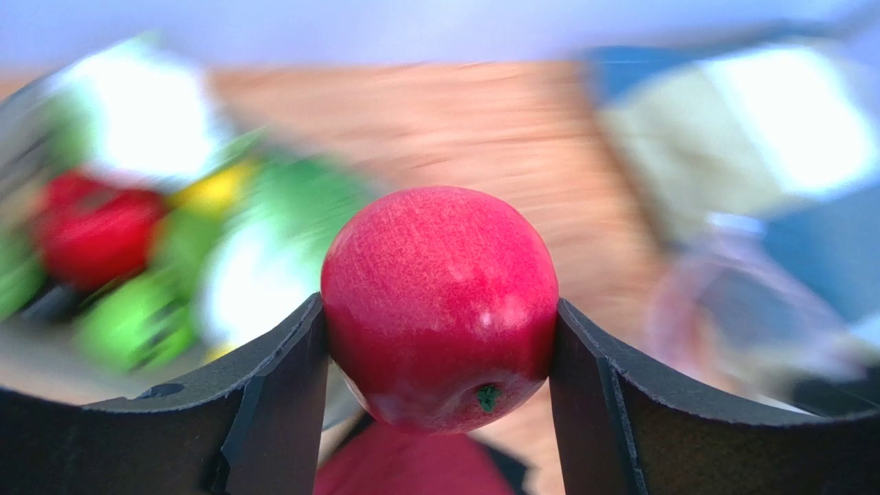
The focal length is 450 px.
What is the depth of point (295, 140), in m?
0.508
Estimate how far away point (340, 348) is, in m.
0.120
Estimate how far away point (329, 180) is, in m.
0.409
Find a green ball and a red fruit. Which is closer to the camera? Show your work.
Green ball: at (135, 334), depth ≈ 34.7 cm
Red fruit: at (441, 284), depth ≈ 10.8 cm
Comparison: 10.8 < 34.7
Closer: red fruit
